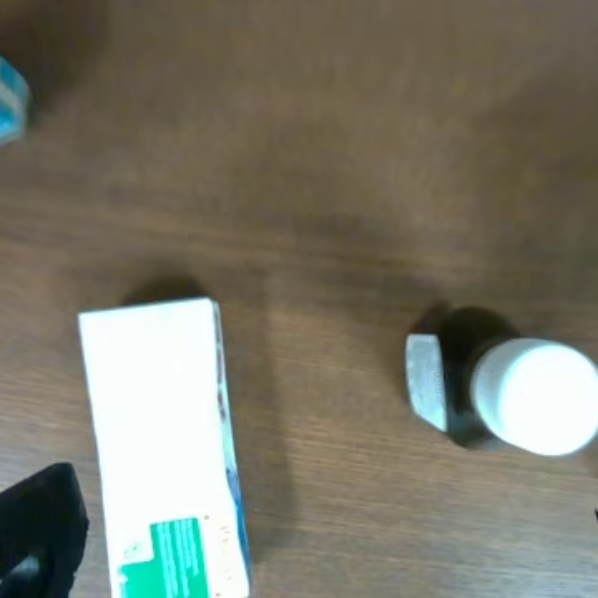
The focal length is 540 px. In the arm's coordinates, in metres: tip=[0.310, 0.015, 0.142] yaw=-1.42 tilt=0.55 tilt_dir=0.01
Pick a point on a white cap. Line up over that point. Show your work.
White cap: pixel (537, 384)
Going straight down, the gripper lands at: (317, 404)
Error right in the picture ~ 0.054 m
Error up in the picture ~ 0.017 m
Picture right, in the arm's axes = (cos(yaw), sin(yaw)) = (cos(-1.42), sin(-1.42)) = (0.150, -0.989)
Picture up, in the arm's axes = (-sin(yaw), cos(yaw)) = (0.989, 0.150)
Move = error right * picture right + error up * picture up = 0.054 * (0.150, -0.989) + 0.017 * (0.989, 0.150) = (0.025, -0.051) m
Goal = tip + move = (0.310, 0.015) + (0.025, -0.051) = (0.335, -0.036) m
Length of the move = sqrt(0.025**2 + (-0.051)**2) = 0.057 m
Lined up before moving (within 0.02 m)? 0.057 >= 0.02, so no
